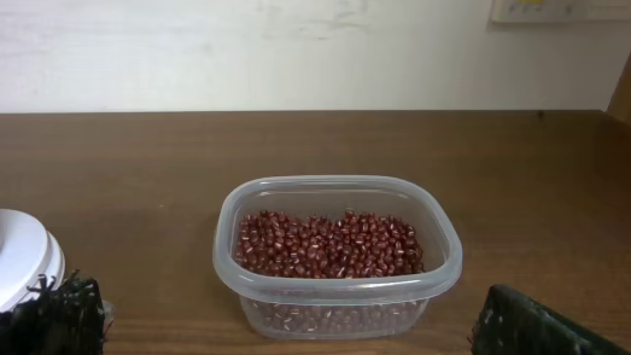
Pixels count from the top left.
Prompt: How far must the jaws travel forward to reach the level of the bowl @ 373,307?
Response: 11.3cm from the fingertips.

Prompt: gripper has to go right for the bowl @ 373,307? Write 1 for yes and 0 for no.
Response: 1

